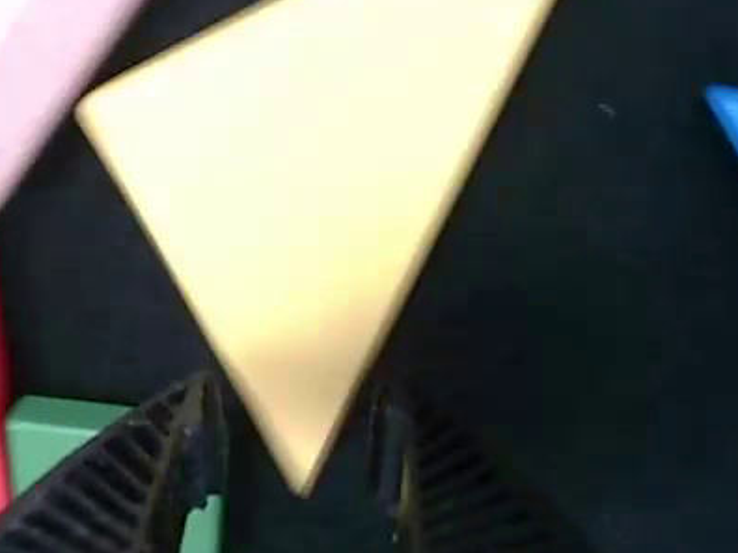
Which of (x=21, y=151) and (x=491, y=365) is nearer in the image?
(x=21, y=151)

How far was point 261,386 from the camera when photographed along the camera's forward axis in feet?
0.42

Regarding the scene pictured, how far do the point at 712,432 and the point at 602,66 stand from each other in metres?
0.07

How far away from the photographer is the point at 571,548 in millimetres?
96

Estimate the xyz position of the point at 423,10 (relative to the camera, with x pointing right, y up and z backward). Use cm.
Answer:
(0.6, 3.2, -10.4)

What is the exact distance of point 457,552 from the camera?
0.09 metres

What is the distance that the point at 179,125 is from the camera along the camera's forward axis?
0.11 metres

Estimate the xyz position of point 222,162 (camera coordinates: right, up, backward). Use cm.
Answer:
(-2.0, 1.5, -11.2)

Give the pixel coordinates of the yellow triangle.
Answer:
(327, 194)

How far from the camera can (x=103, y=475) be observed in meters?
0.10

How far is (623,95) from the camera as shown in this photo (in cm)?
11.8

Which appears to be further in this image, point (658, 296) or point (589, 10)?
point (658, 296)

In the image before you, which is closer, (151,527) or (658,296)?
(151,527)

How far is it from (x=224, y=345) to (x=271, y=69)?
42mm

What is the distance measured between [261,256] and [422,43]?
0.117 feet

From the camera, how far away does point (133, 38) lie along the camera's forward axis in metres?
0.11

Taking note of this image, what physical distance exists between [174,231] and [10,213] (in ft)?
0.09

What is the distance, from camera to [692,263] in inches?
5.16
